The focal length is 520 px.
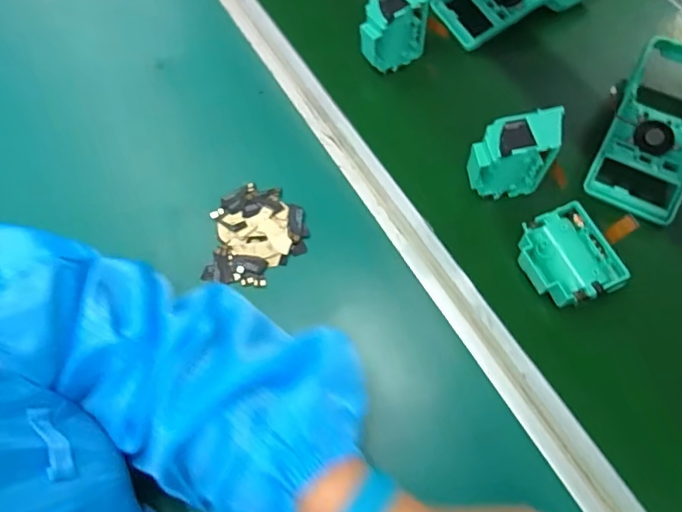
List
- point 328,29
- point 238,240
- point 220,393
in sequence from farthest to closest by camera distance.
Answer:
point 328,29, point 238,240, point 220,393

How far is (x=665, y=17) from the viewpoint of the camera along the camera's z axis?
21.01 inches

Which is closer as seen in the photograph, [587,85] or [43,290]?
[43,290]

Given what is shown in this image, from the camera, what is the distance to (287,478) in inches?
11.31

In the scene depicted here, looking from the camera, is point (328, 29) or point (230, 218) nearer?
point (230, 218)

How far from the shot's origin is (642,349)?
438mm

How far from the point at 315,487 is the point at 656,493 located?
28.8 cm

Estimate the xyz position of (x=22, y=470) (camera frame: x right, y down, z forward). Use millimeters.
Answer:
(-143, 96, 243)

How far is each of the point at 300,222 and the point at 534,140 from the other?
0.209m

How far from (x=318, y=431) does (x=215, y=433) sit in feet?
0.186

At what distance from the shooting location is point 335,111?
20.67 inches

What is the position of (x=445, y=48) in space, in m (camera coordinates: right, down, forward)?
(0.112, -0.223, 0.545)

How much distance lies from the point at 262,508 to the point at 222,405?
5.9 cm

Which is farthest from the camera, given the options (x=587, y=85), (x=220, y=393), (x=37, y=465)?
(x=587, y=85)

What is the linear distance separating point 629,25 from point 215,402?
552 millimetres

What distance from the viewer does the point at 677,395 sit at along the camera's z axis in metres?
0.415

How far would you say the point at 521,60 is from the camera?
537 mm

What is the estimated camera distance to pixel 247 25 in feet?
1.871

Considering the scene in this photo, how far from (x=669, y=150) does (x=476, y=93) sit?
186 millimetres

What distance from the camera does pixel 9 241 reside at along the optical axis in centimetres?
28.7

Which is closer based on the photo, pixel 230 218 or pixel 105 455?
pixel 105 455

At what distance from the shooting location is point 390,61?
1.722 ft

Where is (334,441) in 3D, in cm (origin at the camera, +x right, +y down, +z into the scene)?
(-0.4, 10.9, 31.6)
